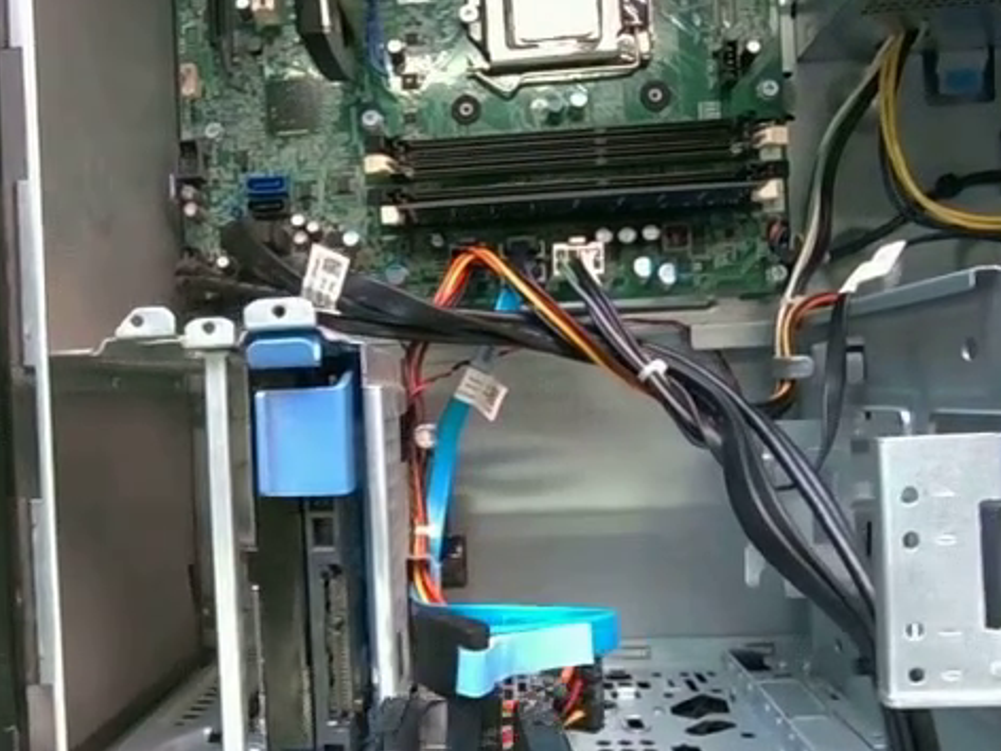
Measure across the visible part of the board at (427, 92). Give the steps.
Physical size: about 24.1 cm
Endpoints: (181, 92), (783, 92)
Size in the image = 783 - 181 = 602 px
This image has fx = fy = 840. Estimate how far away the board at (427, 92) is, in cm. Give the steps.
Depth = focal length * physical size / size in the image = 840 * 24.1 / 602 = 33.6 cm
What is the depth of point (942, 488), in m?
0.184
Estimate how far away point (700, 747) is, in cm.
26.7
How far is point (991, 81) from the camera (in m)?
0.328
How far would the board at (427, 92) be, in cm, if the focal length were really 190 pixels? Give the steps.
Depth = focal length * physical size / size in the image = 190 * 24.1 / 602 = 7.6 cm
